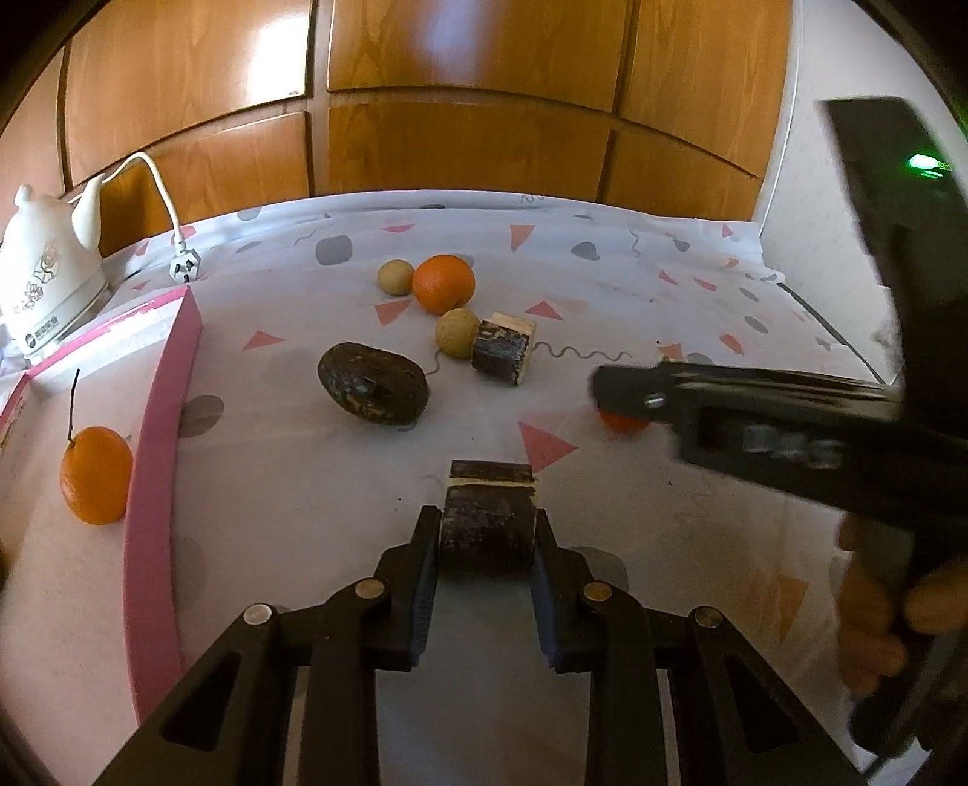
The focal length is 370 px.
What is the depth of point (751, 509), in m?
0.138
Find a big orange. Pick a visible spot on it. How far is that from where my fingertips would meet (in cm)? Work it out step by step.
Where the fingertips would meet: at (480, 516), depth: about 13.1 cm
Big orange: at (445, 282), depth: about 20.9 cm
Ahead = object depth - fingertip depth = 20.9 - 13.1 = 7.8 cm
Right of the fingertips: about -2.1 cm
Down from the fingertips: about -11.6 cm
Distance = sqrt(ahead^2 + right^2 + down^2) = sqrt(7.8^2 + (-2.1)^2 + (-11.6)^2) = 14.1 cm
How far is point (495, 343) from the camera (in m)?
0.168
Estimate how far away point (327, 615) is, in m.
0.063
